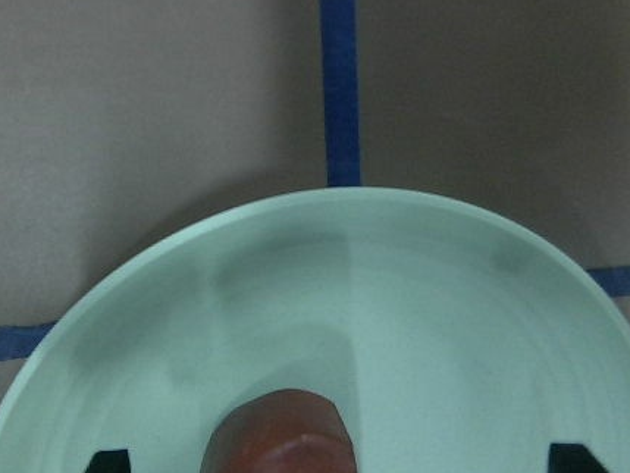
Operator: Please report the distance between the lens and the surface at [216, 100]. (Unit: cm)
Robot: 18.5 cm, roughly.
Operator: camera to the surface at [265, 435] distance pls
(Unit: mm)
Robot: About 172 mm from the camera.
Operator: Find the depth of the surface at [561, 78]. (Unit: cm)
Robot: That's 20.5 cm.
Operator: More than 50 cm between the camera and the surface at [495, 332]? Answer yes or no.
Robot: No
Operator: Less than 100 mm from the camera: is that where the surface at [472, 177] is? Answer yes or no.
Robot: No
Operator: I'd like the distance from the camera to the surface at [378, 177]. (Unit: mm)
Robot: About 200 mm from the camera.
